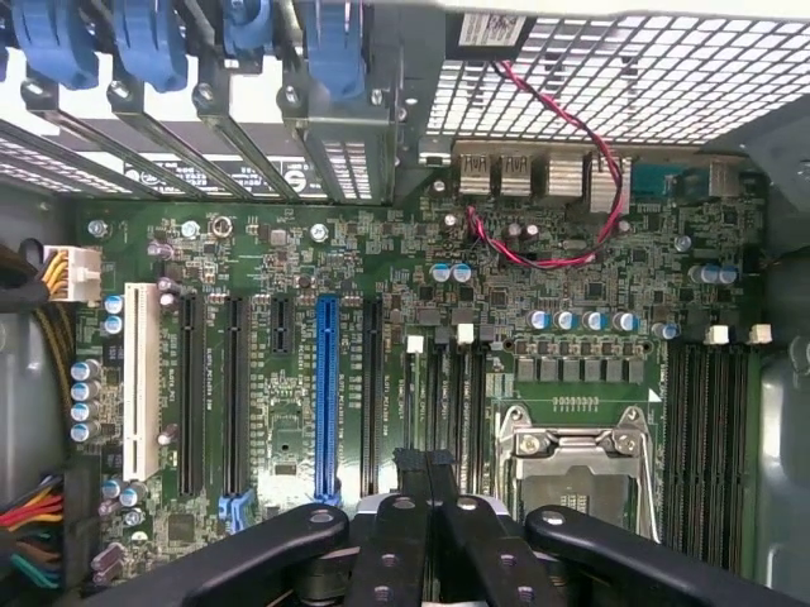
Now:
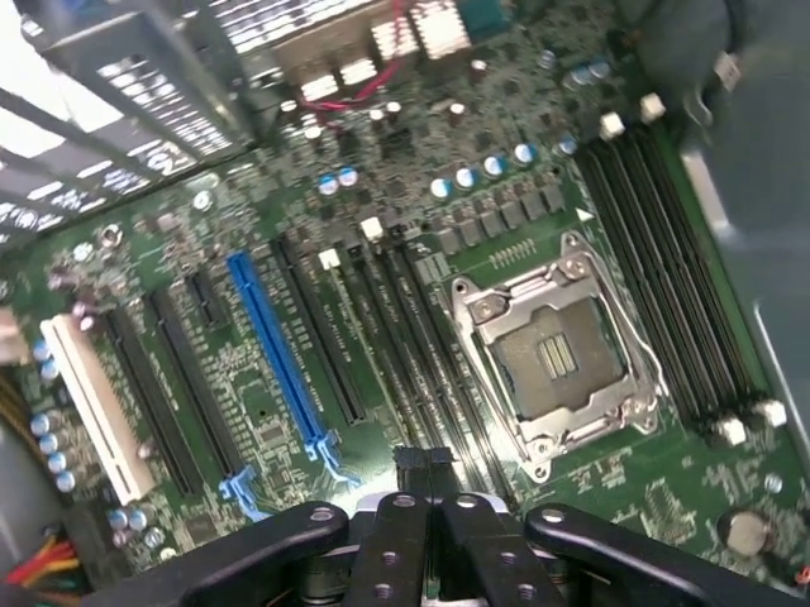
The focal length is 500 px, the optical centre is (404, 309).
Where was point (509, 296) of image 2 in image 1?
[556, 443]
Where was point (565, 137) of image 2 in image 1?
[668, 321]
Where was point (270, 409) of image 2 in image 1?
[294, 446]
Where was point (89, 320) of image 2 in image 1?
[169, 297]
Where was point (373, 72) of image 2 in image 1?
[528, 192]
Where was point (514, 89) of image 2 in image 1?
[642, 257]
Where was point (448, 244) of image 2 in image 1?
[523, 372]
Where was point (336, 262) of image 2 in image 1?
[420, 350]
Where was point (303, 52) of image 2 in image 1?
[477, 150]
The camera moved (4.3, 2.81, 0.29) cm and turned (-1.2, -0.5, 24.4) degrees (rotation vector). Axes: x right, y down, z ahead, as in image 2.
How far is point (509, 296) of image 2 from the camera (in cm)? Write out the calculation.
In image 1: (556, 443)
Lens distortion: small
Corrected for the turn = (556, 443) rotated by (1.2, 0.5, -24.4) degrees = (600, 357)
Parallax in x = 600 - 509 = 91 px
Pixels from centre = 600 - 404 = 196 px
Depth = (focal length * move right - pixels from centre * move ahead) / parallax = (500 * 4.3 - 196 * 0.29) / 91 = (2150 - 56.84) / 91 = 2093.16 / 91 = 23.0 cm
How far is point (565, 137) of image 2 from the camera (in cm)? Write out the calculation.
In image 1: (668, 321)
Lens distortion: small
Corrected for the turn = (668, 321) rotated by (1.2, 0.5, -24.4) degrees = (653, 199)
Parallax in x = 653 - 565 = 88 px
Pixels from centre = 653 - 404 = 249 px
Depth = (focal length * move right - pixels from centre * move ahead) / parallax = (500 * 4.3 - 249 * 0.29) / 88 = (2150 - 72.21) / 88 = 2077.79 / 88 = 23.6 cm
